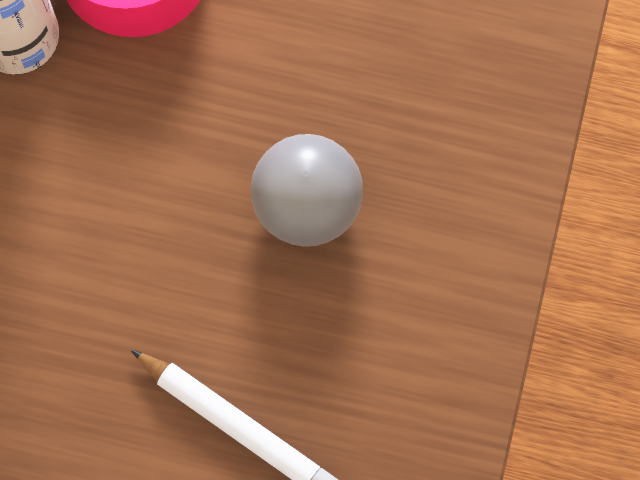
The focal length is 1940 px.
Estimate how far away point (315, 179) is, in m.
1.120
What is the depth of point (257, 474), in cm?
114.2
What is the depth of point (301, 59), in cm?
120.9
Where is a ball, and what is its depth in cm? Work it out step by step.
Position in the image: (306, 190)
Edges: (251, 190), (362, 190)
Size in pixels = 362 - 251 = 111 px
Physical size ≈ 6.5 cm
Depth = focal length * physical size / size in pixels = 1940 * 6.5 / 111 = 113.6 cm
